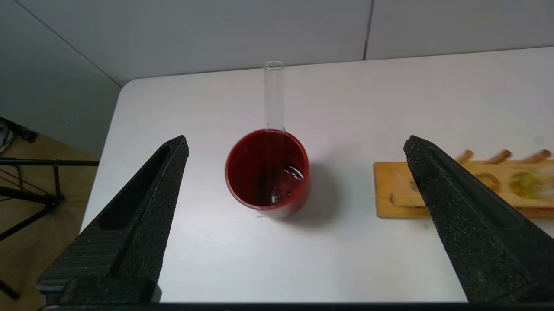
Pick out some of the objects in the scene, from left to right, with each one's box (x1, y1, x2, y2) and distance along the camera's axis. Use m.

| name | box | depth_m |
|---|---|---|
| black metal stand | [0, 158, 99, 299] | 1.222 |
| red cup | [225, 129, 311, 218] | 0.315 |
| wooden test tube rack | [374, 150, 554, 219] | 0.241 |

